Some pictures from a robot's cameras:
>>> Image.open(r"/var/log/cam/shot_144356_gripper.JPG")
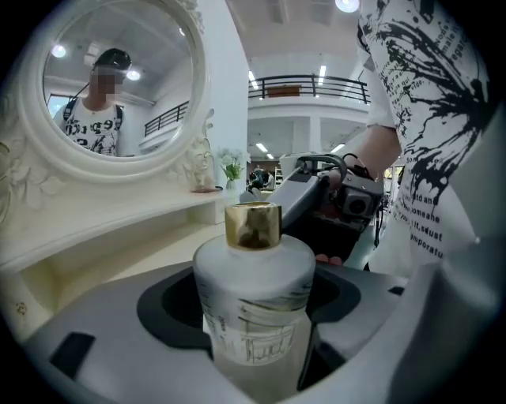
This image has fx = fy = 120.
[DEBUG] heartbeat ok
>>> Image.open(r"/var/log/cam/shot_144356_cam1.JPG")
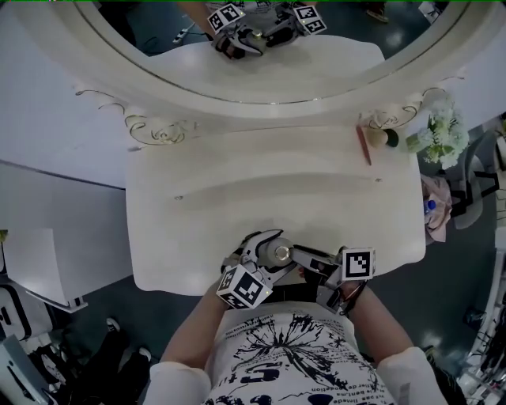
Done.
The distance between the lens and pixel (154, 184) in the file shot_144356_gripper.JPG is 0.245 meters.
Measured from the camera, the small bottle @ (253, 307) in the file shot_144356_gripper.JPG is 0.059 meters away.
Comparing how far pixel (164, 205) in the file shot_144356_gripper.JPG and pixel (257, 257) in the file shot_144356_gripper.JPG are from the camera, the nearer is pixel (257, 257) in the file shot_144356_gripper.JPG.
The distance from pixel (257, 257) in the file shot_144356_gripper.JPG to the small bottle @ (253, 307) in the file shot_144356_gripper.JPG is 0.033 meters.
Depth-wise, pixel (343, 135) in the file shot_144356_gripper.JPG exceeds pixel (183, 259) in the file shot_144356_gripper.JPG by 2.900 meters.
